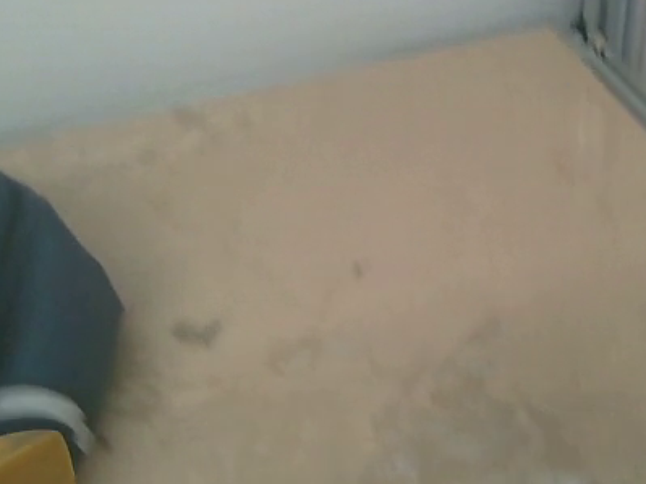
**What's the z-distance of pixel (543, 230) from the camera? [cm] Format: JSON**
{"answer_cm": 36.5}

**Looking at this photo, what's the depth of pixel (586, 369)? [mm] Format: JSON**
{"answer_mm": 292}

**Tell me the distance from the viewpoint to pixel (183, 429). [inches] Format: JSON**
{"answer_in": 12.4}

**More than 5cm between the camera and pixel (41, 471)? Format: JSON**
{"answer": true}

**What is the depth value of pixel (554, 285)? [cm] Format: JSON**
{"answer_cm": 33.3}

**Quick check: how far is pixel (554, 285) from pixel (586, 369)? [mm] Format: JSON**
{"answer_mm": 55}

